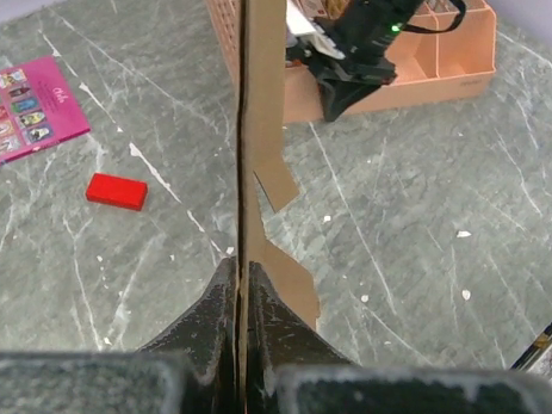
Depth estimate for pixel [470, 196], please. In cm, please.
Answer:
55.0 cm
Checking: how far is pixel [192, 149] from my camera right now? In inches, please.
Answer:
21.0 in
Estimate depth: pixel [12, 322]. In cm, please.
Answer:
40.6 cm
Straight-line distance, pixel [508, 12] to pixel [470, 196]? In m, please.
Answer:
0.421 m
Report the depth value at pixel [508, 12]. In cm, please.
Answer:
78.8 cm
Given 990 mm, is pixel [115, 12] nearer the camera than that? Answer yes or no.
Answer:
Yes
